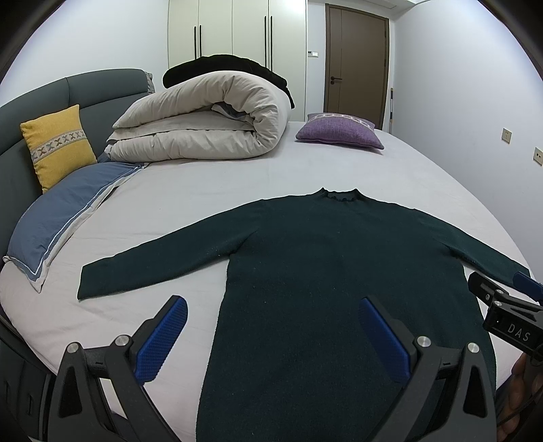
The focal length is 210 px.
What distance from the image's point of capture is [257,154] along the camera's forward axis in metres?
0.734

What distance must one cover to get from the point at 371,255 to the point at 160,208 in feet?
1.706

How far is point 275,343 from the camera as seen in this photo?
0.797 feet

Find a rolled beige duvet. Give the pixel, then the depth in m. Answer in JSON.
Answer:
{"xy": [204, 126], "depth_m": 0.722}

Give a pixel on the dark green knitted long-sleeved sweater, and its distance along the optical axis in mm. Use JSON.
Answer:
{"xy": [326, 272], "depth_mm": 327}

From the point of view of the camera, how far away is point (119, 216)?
0.492m

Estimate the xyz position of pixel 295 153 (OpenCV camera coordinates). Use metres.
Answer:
(0.094, -0.332, 0.795)

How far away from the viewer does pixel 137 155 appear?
750mm

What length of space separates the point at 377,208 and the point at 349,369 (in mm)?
388

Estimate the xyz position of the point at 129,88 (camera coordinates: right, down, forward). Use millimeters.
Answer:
(-1069, -1101, 995)

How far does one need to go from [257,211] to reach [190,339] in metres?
0.293

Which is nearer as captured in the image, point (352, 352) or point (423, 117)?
point (352, 352)

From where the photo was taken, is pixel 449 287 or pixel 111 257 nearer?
pixel 449 287

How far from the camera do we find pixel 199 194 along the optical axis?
55.5 centimetres

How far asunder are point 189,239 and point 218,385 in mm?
273

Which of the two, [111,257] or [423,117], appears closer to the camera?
[111,257]

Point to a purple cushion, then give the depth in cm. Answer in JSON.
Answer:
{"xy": [339, 131], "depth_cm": 84.9}

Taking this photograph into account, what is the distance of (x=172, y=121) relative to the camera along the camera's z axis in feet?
2.354

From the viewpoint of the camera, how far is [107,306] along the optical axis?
0.892 feet

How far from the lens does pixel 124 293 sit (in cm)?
29.8
